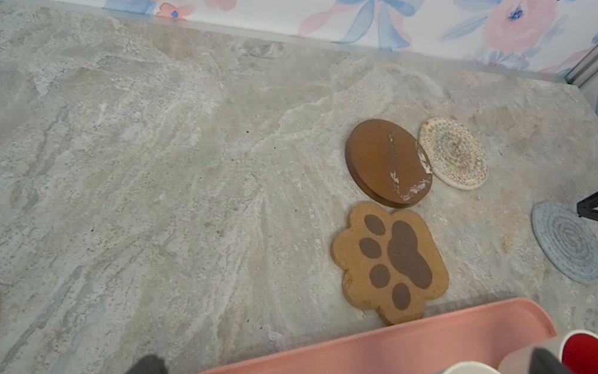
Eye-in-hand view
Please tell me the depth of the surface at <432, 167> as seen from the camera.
Around 453mm.
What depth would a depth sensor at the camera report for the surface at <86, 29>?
Around 413mm.
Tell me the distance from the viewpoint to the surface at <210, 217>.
Around 357mm.
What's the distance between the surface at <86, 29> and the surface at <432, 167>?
Around 392mm.
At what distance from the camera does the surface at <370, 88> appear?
Around 504mm.
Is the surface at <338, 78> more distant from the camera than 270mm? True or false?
True.
